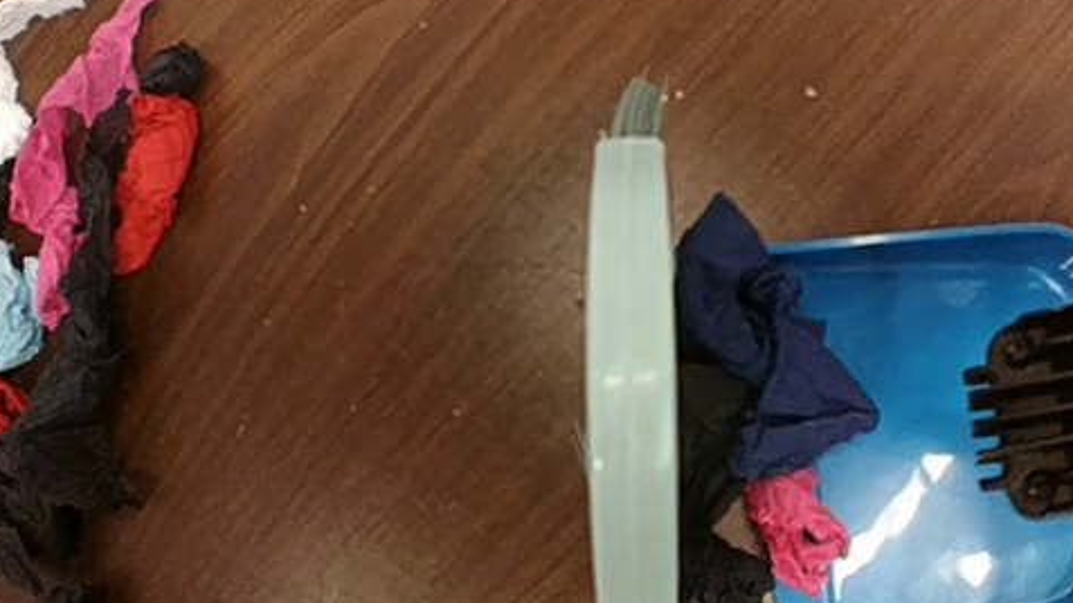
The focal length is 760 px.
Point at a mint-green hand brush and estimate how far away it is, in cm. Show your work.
Pixel: (630, 464)
Opposite edges: (585, 472), (675, 472)
Span in pixels = 675 - 585 = 90 px
Actual span: about 1.0 cm
Distance from the camera = focal length * actual span / span in pixels = 760 * 1.0 / 90 = 8.4 cm
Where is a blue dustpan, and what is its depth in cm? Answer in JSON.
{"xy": [952, 439], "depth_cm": 19.6}
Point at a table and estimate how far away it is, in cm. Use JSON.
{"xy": [392, 124], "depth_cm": 21.4}
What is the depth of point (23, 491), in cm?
18.4
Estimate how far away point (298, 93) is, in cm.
21.6
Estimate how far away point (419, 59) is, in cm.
21.6
